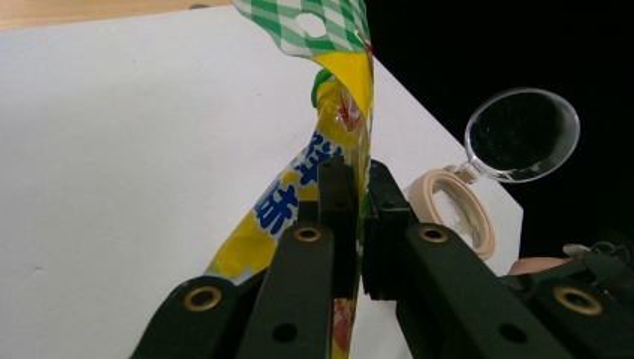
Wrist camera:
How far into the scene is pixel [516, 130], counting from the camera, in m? About 0.261 metres.
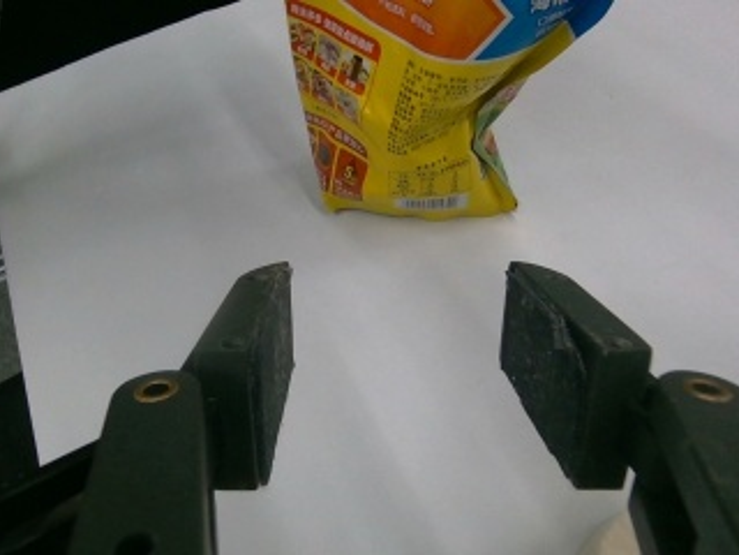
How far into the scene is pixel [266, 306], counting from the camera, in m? About 0.089 metres.
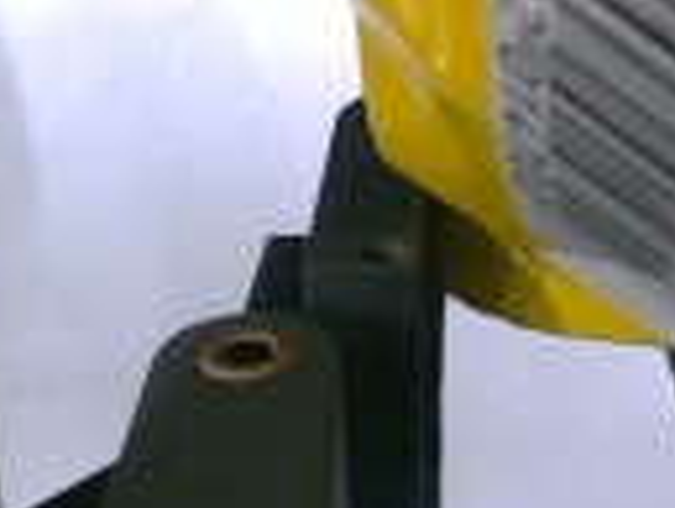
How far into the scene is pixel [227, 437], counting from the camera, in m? About 0.070 metres.
